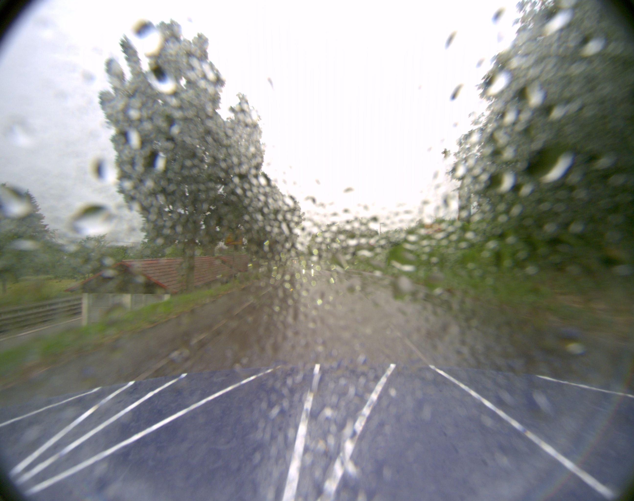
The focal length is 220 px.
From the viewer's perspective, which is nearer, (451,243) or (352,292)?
(352,292)

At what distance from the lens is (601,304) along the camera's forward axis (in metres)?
4.89

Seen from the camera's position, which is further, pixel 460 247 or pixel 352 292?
pixel 460 247

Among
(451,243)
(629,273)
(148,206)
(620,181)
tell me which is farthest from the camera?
(451,243)

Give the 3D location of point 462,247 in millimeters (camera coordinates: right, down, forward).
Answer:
(7922, -281, 12192)

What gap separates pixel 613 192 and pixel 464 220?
2748cm

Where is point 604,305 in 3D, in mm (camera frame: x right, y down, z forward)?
(6179, 1129, 4803)

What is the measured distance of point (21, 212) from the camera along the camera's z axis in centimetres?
5114

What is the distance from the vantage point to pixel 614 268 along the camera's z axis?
5.32 metres

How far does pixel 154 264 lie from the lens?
580 inches

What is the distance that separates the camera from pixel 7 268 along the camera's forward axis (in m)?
22.2

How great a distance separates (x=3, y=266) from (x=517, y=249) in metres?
39.7

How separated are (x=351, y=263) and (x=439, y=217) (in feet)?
49.0

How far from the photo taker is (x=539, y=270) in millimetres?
6873

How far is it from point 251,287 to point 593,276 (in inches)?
457

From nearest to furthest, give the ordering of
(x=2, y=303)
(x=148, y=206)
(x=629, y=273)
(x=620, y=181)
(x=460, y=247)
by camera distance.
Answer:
(x=620, y=181)
(x=629, y=273)
(x=148, y=206)
(x=460, y=247)
(x=2, y=303)

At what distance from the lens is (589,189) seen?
4.30 m

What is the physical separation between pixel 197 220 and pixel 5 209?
80.6 m

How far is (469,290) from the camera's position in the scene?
7.91 meters

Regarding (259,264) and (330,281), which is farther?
(259,264)

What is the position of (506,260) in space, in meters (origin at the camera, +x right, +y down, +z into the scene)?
(6.55, 0.28, 7.74)

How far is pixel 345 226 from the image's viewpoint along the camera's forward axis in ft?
208

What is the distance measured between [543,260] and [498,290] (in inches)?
64.6
